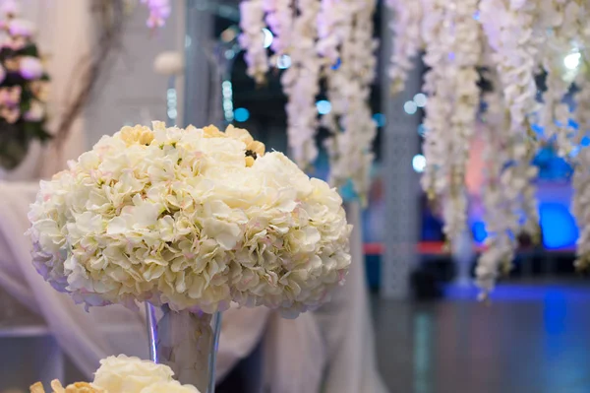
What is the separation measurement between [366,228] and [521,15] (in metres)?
8.84

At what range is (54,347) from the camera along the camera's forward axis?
8.59 ft

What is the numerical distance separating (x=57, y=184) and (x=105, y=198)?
103mm

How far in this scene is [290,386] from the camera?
2830 mm

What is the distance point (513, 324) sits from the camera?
649 cm

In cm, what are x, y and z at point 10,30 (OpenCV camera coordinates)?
(-122, -71, 352)

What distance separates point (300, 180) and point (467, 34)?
139cm

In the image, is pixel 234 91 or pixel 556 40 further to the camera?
pixel 234 91

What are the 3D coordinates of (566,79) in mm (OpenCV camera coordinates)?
(705, -304, 2129)

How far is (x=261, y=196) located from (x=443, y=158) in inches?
63.2

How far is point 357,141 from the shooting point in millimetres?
3055

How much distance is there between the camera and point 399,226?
28.7 ft

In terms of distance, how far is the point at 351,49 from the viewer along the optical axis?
9.73 ft

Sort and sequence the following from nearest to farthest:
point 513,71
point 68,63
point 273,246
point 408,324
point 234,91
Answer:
point 273,246 < point 513,71 < point 68,63 < point 408,324 < point 234,91

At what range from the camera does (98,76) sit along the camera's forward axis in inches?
174

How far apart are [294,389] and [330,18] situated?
129 cm

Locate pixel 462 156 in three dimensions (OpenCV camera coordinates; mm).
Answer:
(526, -127, 2576)

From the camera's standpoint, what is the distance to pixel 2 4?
12.0ft

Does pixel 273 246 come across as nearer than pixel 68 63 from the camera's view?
Yes

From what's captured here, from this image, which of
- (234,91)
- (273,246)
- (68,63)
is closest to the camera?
(273,246)

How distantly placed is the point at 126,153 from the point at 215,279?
0.22 m

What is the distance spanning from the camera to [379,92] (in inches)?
389

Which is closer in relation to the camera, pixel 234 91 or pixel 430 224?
pixel 234 91
